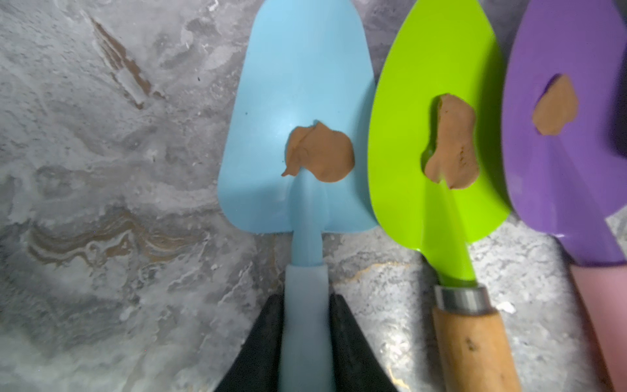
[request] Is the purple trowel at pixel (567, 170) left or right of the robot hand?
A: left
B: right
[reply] B
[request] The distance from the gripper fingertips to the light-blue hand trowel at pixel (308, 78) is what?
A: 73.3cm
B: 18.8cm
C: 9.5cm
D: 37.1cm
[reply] C
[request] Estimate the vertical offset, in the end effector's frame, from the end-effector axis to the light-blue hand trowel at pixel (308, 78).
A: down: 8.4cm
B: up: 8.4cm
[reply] B
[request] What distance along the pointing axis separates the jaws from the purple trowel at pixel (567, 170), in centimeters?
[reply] 2.2cm.
